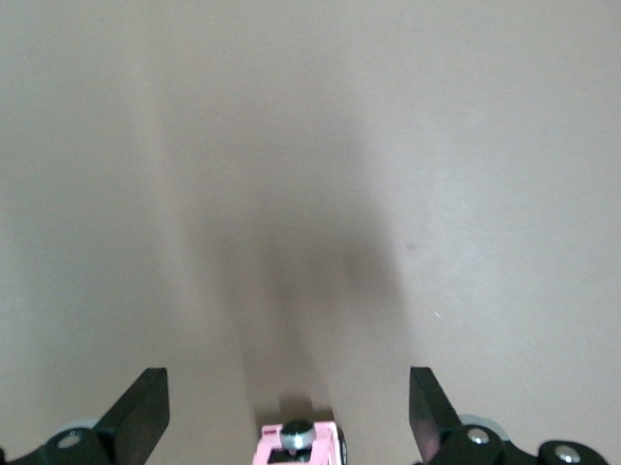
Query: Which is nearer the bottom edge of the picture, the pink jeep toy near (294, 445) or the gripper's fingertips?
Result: The pink jeep toy near (294, 445)
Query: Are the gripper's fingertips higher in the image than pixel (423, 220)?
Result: No
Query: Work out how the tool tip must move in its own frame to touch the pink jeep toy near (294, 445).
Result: 0.2cm left, then 7.9cm down, then 7.3cm forward
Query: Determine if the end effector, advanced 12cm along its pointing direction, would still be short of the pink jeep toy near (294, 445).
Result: No
